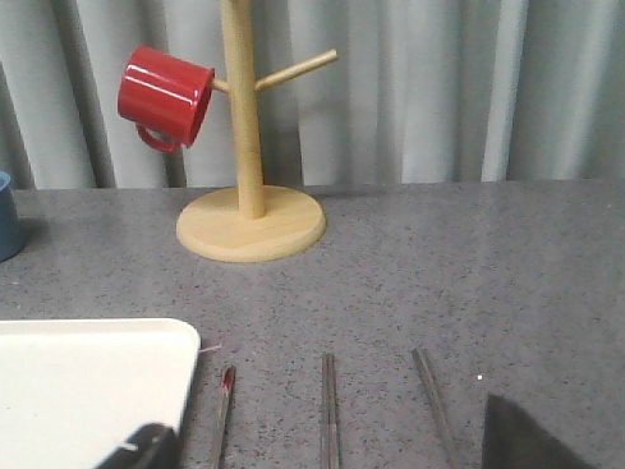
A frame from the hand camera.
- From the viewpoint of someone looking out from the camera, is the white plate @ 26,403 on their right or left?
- Left
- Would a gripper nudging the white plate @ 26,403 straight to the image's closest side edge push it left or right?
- Left
